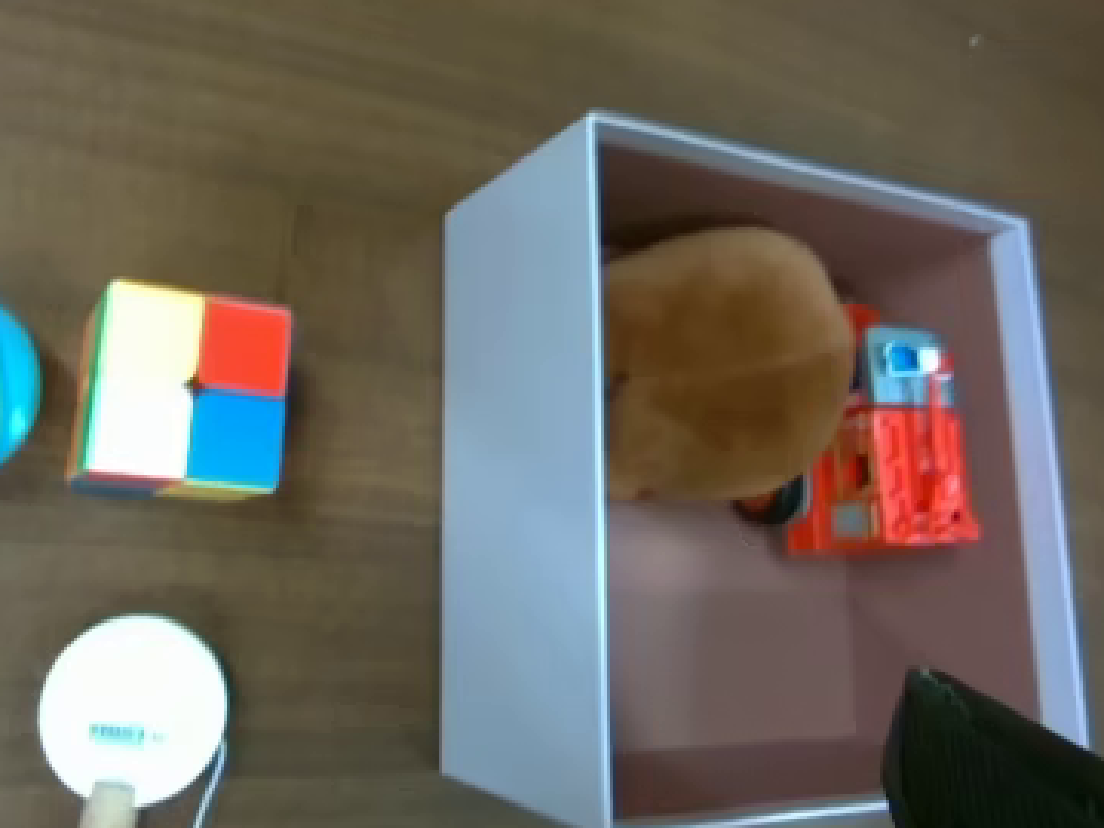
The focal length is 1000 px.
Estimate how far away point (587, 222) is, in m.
0.271
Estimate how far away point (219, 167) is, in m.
0.327
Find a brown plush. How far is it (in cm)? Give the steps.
Location: (725, 314)
Edges: (728, 228), (728, 498)
Apparent size = 498 − 228 = 270 px
Real size ≈ 8.6 cm
Depth = focal length × real size ÷ apparent size = 1000 × 8.6 ÷ 270 = 31.9 cm
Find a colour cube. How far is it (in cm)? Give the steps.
Location: (185, 354)
Edges: (85, 382), (282, 407)
Apparent size = √((282 − 85)² + (407 − 382)²) = 199 px
Real size ≈ 5.1 cm
Depth = focal length × real size ÷ apparent size = 1000 × 5.1 ÷ 199 = 25.6 cm
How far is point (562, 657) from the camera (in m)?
0.261
